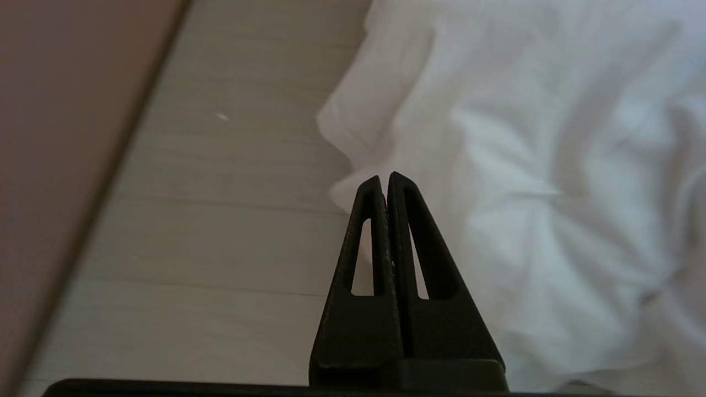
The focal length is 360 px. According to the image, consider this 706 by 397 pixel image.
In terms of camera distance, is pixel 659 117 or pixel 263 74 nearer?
pixel 659 117

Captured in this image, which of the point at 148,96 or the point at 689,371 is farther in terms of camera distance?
the point at 148,96

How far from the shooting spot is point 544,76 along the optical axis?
0.223m

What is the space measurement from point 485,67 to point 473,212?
99mm

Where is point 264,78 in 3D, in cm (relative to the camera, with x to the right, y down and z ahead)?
(-23.7, -32.9, 93.5)

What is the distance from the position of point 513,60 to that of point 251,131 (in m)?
0.738

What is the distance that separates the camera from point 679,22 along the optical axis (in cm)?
18.8

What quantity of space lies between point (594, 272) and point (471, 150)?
10.8cm

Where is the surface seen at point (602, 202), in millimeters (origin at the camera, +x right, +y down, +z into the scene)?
(148, -1, 214)

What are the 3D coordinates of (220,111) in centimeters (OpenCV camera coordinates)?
(-33.8, -23.1, 89.5)

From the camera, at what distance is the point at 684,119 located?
0.619ft

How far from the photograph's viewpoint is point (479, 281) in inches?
9.66

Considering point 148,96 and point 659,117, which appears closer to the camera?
point 659,117

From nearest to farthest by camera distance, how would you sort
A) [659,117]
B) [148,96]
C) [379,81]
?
1. [659,117]
2. [379,81]
3. [148,96]

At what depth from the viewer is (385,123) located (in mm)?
312

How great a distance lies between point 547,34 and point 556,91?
0.037m

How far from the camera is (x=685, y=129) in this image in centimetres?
18.9

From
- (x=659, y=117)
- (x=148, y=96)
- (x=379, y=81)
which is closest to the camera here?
(x=659, y=117)

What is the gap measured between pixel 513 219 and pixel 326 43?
34.86 inches

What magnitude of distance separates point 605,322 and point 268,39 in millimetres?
1004

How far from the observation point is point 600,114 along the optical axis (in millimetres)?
207

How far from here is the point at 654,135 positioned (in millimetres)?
196

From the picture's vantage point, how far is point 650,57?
0.194 meters
